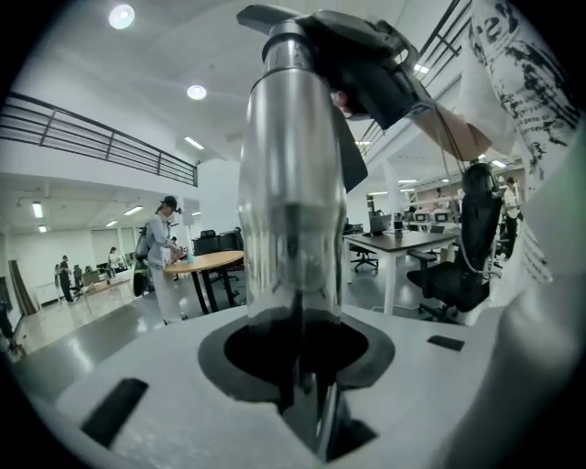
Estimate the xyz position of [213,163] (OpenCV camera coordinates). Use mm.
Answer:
(-2731, -2430, 4114)

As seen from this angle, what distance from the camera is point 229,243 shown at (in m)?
3.384

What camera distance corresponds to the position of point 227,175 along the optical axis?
4060mm

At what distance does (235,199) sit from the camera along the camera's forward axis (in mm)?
4060

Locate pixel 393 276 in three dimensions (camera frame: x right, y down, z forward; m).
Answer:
(0.743, 0.316, 0.867)

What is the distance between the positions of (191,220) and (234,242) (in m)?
1.363

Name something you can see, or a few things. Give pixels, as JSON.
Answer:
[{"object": "black collar fitting", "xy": [366, 56]}, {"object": "silver metal wand", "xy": [293, 212]}]

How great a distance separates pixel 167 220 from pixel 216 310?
1226 mm

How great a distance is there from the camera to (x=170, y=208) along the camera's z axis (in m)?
1.316

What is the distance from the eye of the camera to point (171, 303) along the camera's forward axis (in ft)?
3.980

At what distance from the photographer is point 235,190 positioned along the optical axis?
13.285 ft

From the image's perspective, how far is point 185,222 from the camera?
3.102 meters

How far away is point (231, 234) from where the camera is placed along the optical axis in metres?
3.421
